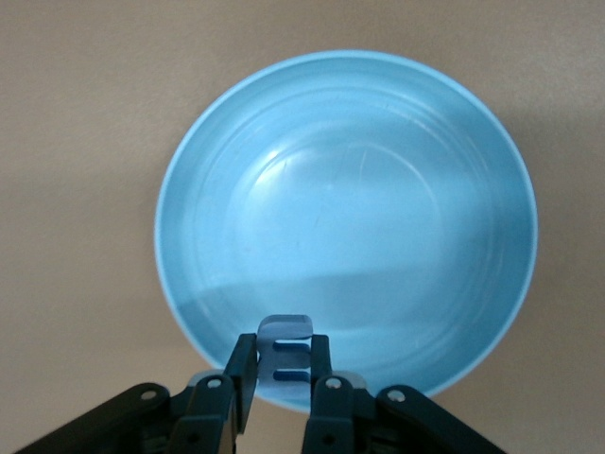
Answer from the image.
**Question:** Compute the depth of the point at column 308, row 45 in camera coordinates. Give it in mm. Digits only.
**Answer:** 194

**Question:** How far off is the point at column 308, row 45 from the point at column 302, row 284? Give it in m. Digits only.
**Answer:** 0.13

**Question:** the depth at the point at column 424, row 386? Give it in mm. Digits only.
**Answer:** 211

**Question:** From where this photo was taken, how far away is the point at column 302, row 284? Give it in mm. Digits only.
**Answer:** 221

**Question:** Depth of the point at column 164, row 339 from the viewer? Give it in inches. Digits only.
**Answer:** 9

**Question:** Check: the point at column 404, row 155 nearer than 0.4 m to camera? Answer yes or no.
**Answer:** Yes

